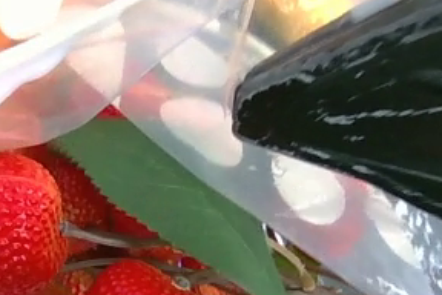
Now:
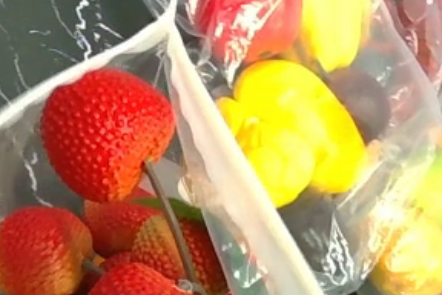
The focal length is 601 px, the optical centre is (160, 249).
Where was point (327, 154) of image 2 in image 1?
out of view
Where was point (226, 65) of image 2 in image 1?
out of view
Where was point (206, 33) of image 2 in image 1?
out of view
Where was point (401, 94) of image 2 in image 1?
out of view
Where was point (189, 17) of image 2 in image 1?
out of view
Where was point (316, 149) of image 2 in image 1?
out of view
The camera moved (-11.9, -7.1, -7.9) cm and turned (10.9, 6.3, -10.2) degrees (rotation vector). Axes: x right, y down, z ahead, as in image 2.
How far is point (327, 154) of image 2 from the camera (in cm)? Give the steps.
Same point in image 1: out of view, so can't triangulate
Depth: about 40.9 cm
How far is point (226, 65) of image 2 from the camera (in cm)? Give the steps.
Same point in image 1: out of view, so can't triangulate
Depth: about 41.2 cm
